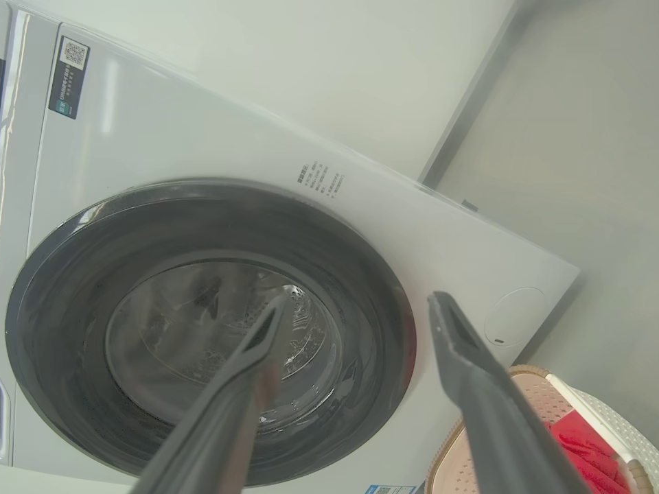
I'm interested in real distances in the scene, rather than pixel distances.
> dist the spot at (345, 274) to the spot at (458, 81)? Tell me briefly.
Approximately 79.4cm.
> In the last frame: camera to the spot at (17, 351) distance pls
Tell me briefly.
The spot at (17, 351) sits about 35.3cm away.
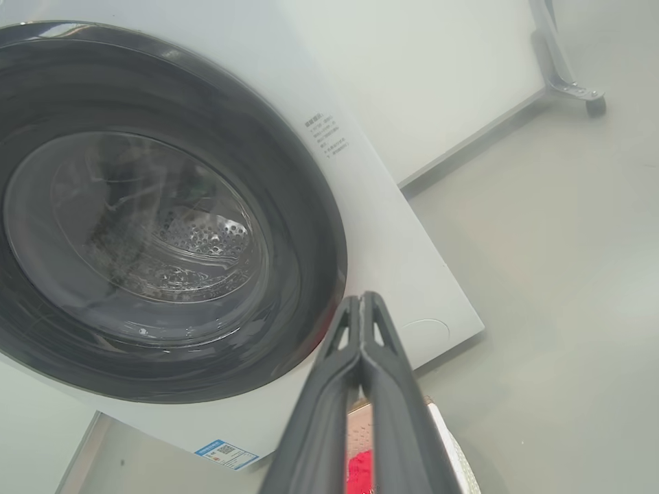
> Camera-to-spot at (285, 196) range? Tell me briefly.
35.9cm from the camera.
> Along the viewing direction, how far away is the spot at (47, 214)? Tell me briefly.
Its depth is about 40.5cm.
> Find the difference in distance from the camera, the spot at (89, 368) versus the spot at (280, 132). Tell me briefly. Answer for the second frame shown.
It's 13.3cm farther away.
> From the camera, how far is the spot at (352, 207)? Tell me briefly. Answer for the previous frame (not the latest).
Approximately 39.8cm.
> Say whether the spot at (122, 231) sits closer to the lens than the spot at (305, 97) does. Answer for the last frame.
No
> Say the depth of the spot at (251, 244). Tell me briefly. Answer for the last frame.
The depth is 46.3cm.
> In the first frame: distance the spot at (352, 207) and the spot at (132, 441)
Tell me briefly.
Roughly 40.2cm in a straight line.
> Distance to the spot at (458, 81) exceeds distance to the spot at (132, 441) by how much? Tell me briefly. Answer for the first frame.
Just about 49.2cm.
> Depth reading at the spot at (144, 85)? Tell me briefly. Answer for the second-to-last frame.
Depth: 33.4cm.
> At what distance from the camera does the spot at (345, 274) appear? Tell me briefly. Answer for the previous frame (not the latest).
I'd estimate 37.5cm.
